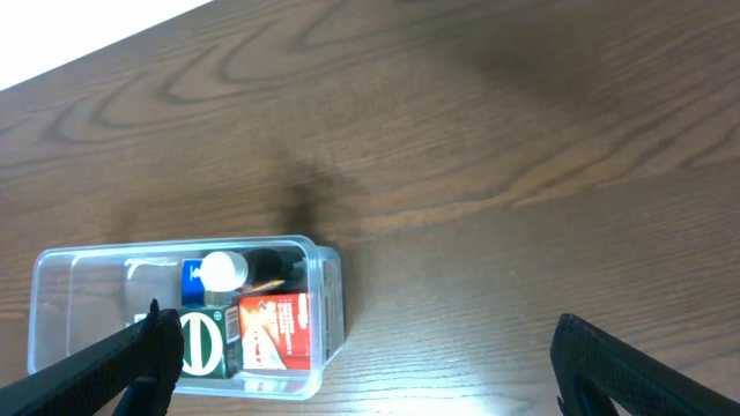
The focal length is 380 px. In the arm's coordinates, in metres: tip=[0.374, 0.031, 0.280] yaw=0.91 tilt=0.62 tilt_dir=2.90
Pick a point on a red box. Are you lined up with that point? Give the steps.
Red box: pixel (273, 313)
Going straight down, the gripper lands at: (447, 279)
Error right in the image ≈ -0.151 m
Error up in the image ≈ -0.030 m
Image right, in the arm's axes = (cos(yaw), sin(yaw)) = (cos(0.91), sin(0.91)) = (0.614, 0.790)
Image up, in the arm's axes = (-sin(yaw), cos(yaw)) = (-0.790, 0.614)
Move = error right * image right + error up * image up = -0.151 * (0.614, 0.790) + (-0.030) * (-0.790, 0.614) = (-0.069, -0.138) m
Goal = tip + move = (0.374, 0.031) + (-0.069, -0.138) = (0.305, -0.107) m
Length of the move = sqrt((-0.069)^2 + (-0.138)^2) = 0.154 m
Lined up (within 0.02 m)? 0.154 >= 0.02, so no
